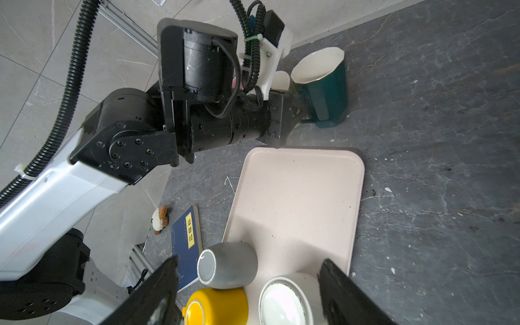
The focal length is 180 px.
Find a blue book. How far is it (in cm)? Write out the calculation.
Position in the image: (187, 239)
Endpoints: (183, 214), (192, 283)
Apparent size = sqrt((192 - 183)^2 + (283 - 214)^2) = 70 px
Real size ≈ 18.5 cm
Depth = focal length * real size / apparent size = 180 * 18.5 / 70 = 47.6 cm
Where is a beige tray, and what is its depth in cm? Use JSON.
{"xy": [295, 208], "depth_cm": 36.1}
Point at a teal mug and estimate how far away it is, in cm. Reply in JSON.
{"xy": [315, 91], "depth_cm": 28.8}
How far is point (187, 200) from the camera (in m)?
0.607
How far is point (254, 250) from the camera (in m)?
0.391
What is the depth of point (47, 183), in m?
0.165
